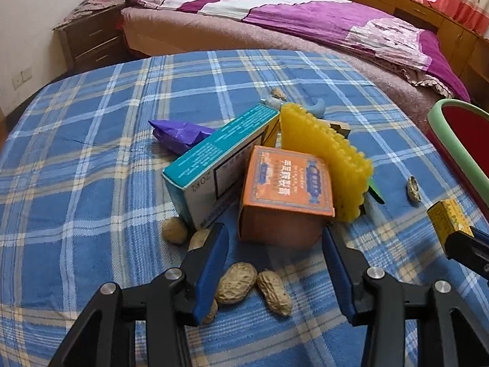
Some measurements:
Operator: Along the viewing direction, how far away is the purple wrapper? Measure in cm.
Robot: 17 cm.
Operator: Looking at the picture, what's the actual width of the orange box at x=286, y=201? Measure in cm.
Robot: 5 cm.
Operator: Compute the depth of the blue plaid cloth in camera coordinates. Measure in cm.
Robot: 13 cm.
